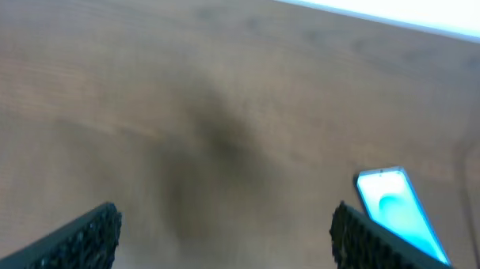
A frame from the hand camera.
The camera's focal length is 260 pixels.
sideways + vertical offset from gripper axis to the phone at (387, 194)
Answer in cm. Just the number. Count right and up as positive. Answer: 20.3, -14.7
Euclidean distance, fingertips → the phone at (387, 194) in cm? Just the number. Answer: 31.0
